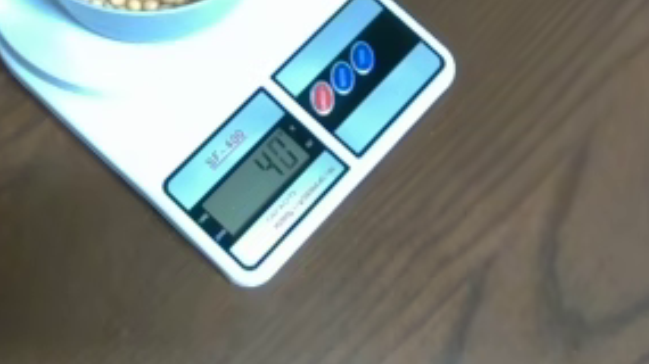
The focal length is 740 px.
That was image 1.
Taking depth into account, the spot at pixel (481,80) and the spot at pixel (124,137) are 0.180 m apart.
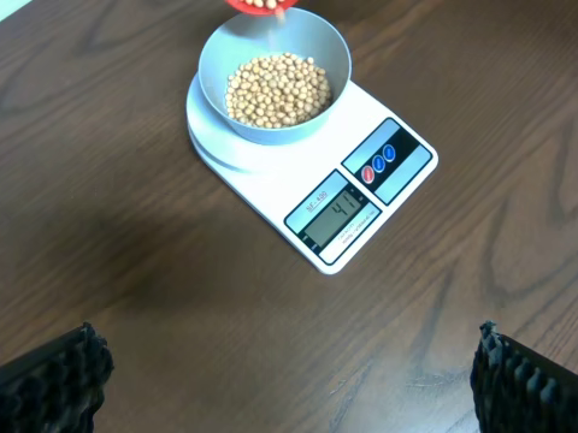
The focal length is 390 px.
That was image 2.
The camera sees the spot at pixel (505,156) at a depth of 0.366 m.
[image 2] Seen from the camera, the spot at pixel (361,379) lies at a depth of 0.305 m.
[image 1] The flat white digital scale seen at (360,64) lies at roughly 0.360 m from the camera.
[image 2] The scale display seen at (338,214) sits 0.333 m from the camera.
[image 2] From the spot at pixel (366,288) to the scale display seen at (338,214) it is 0.066 m.
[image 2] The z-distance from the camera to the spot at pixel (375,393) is 0.302 m.
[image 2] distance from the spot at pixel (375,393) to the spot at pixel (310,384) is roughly 0.051 m
